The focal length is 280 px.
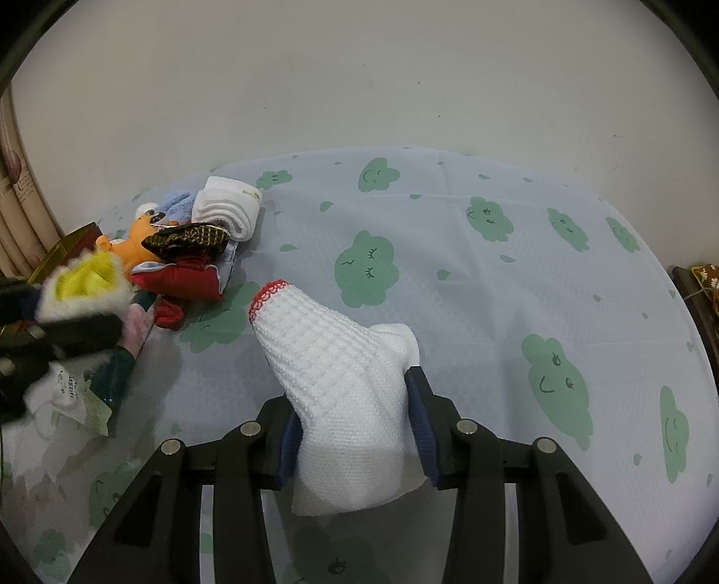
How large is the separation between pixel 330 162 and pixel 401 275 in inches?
8.50

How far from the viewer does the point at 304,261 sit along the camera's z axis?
0.648ft

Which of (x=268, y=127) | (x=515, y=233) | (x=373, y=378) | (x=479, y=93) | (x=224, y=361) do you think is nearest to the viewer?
(x=373, y=378)

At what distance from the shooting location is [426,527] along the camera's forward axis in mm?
84

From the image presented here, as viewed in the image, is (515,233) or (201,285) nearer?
(201,285)

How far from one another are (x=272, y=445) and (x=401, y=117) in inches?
14.04

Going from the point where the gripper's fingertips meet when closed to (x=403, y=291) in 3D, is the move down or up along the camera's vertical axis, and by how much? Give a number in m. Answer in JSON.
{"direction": "up", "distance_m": 0.046}

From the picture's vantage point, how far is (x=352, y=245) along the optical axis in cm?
20.4

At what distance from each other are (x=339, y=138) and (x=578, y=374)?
360 millimetres

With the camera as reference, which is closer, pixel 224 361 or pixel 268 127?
pixel 224 361

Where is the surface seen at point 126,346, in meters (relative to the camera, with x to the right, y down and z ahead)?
(-0.156, 0.027, 0.137)

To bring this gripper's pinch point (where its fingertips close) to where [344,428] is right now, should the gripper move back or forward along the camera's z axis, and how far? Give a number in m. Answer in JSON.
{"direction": "back", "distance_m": 0.043}

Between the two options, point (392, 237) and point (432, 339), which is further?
point (392, 237)

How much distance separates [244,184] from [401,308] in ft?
0.607

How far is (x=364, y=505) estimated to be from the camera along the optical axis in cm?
8.1

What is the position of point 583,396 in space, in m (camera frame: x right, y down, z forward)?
(0.122, 0.049, 0.108)

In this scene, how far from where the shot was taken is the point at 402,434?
0.096 meters

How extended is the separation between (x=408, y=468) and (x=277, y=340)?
0.072 metres

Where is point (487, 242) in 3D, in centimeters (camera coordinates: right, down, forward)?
(10.2, -5.0, 19.9)

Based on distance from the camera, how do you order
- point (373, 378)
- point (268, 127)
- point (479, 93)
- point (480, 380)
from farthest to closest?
1. point (268, 127)
2. point (479, 93)
3. point (480, 380)
4. point (373, 378)

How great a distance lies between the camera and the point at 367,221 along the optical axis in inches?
8.87

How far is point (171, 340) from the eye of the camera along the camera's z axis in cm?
15.6

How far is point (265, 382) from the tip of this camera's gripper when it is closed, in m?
0.050

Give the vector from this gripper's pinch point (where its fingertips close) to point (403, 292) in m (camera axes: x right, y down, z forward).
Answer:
(0.026, -0.045, 0.040)

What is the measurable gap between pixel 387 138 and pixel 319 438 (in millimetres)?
346

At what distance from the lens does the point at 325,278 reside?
0.603 feet

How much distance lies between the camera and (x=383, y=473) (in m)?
0.086
